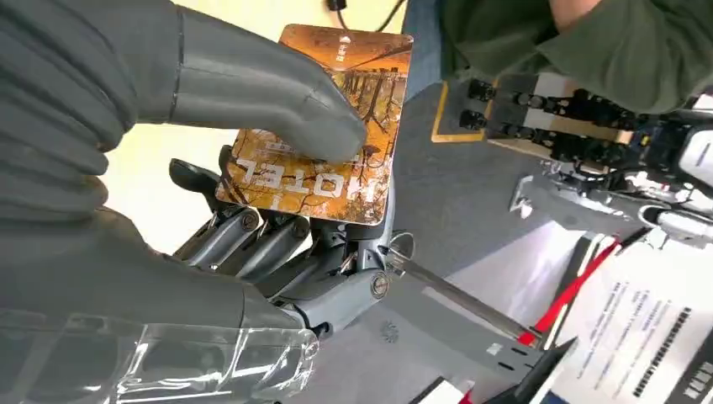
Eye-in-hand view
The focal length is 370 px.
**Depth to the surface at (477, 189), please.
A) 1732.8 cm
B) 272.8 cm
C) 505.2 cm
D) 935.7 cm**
B)

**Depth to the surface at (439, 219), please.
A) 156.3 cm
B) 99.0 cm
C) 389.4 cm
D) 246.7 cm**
D)

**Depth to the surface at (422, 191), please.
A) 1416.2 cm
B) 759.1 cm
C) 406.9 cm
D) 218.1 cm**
D)

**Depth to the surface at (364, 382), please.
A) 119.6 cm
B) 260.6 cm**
B)

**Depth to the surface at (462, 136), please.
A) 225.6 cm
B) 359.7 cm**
A)

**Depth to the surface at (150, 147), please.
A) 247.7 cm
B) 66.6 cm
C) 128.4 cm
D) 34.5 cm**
D)

